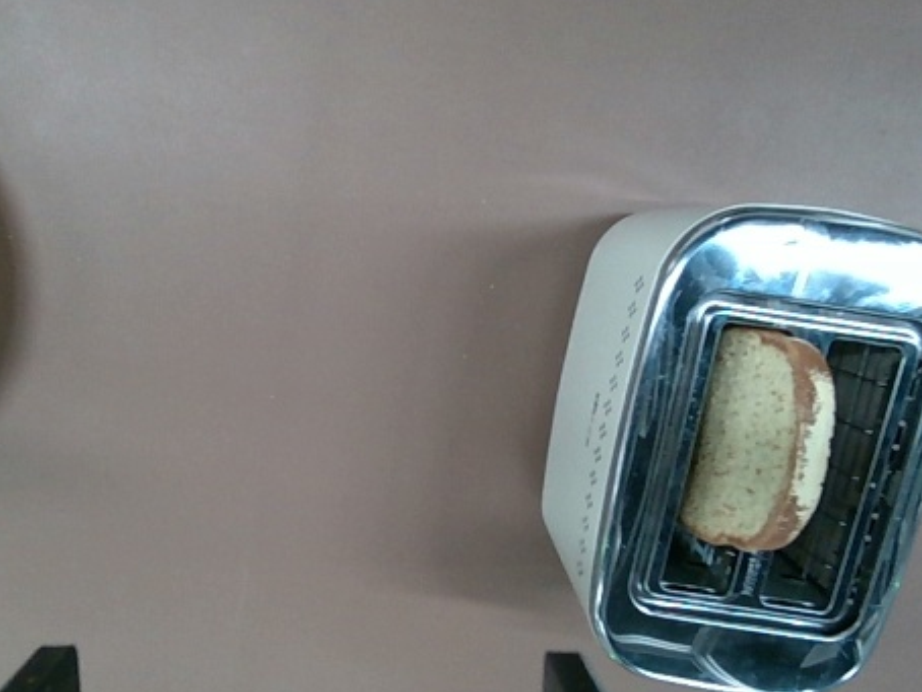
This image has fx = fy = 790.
[request] Compute the real length of the bread at (760, 461).
[reply] Approximately 10.0 cm
[request] Compute the norm of the vector from the toaster at (687, 611) to the bread at (760, 461).
[reply] Approximately 9.7 cm
[request] What depth would a depth sensor at the camera report for the bread at (760, 461)?
[reply] Approximately 35.6 cm
